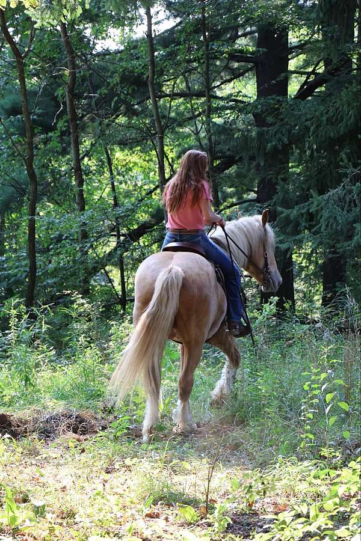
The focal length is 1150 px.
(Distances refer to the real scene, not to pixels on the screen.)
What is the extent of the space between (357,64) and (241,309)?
38.1 feet

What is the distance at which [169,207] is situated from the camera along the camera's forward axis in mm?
11141

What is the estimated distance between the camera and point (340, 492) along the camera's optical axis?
573 cm

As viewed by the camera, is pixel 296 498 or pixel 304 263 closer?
pixel 296 498

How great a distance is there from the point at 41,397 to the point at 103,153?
22208 mm

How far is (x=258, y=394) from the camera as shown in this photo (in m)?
11.0

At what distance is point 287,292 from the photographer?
84.3 ft

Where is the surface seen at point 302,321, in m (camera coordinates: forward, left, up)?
(20.98, -2.23, -0.93)

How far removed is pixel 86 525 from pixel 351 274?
622 inches

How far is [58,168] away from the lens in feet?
108

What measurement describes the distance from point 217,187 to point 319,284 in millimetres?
3506

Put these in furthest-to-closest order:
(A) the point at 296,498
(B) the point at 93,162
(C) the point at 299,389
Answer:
(B) the point at 93,162 > (C) the point at 299,389 > (A) the point at 296,498

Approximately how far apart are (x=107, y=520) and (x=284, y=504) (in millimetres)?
1172

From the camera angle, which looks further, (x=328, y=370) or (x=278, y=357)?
(x=278, y=357)

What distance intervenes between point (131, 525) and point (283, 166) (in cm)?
1917

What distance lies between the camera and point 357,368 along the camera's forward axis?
1052 centimetres

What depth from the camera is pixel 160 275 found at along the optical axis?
9.99 m

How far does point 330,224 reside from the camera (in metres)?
19.9

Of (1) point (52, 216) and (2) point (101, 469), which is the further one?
(1) point (52, 216)

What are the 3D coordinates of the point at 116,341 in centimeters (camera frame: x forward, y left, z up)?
(1580, 88, -98)

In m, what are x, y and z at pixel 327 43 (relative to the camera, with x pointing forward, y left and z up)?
(20.34, -2.61, 4.02)

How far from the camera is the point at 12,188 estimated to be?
3234 centimetres

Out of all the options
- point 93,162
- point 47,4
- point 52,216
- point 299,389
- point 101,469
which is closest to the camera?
point 101,469
